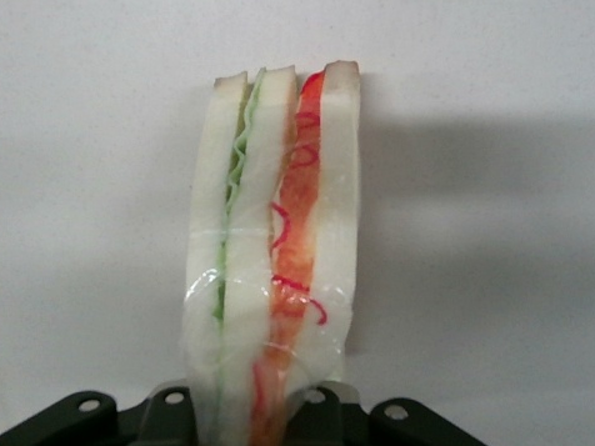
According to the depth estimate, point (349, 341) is 0.219 m from the camera.
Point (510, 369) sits 0.216 m from the camera.
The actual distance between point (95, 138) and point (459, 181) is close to 0.149 m.
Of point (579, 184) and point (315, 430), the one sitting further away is point (579, 184).
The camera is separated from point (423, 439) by 0.101 m.
